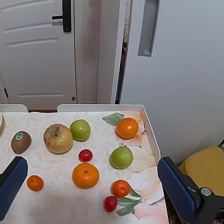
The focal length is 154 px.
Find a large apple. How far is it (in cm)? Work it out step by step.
Pixel: (58, 138)
Edges: (43, 138), (73, 138)
Size in pixels = 73 - 43 = 30 px
Real size ≈ 7.0 cm
Depth = focal length × real size / size in pixels = 154 × 7.0 / 30 = 35.9 cm
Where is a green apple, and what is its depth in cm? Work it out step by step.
Pixel: (80, 130)
Edges: (77, 120), (84, 140)
Size in pixels = √((84 - 77)² + (140 - 120)²) = 21 px
Real size ≈ 5.6 cm
Depth = focal length × real size / size in pixels = 154 × 5.6 / 21 = 41.1 cm
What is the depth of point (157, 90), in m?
0.52
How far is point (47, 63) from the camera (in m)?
1.24
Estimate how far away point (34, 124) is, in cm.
44.2
